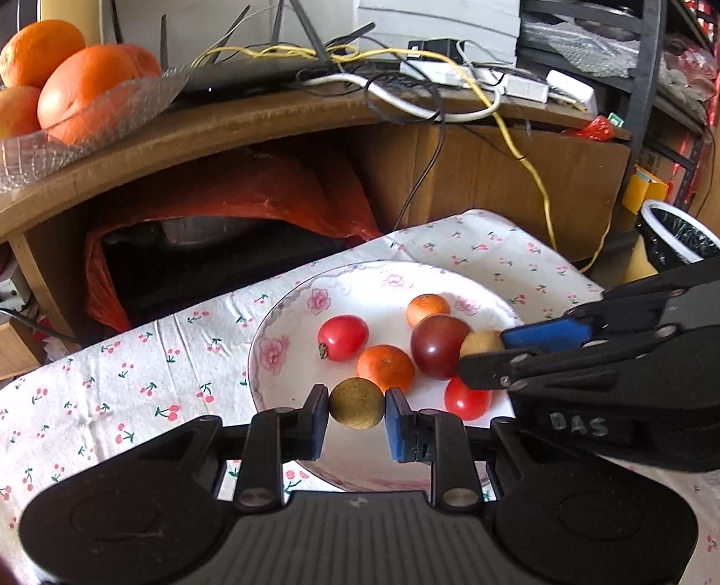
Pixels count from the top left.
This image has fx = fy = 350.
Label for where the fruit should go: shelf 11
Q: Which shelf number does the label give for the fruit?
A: The label says the fruit should go on shelf 11.
Q: The white flowered plate at <281, 344> to the dark plum at <437, 347>, how far?
A: 3.9 inches.
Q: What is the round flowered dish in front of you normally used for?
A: Serving or holding food
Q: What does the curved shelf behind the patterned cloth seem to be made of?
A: It seems to be made of wood.
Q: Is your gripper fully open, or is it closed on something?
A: Closed on a small round object
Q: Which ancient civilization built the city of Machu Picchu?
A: Machu Picchu was built by the Inca.
Q: Now find how far the surface at <452, 28> is from the cherry-print cloth at <122, 391>.
A: 30.2 inches.
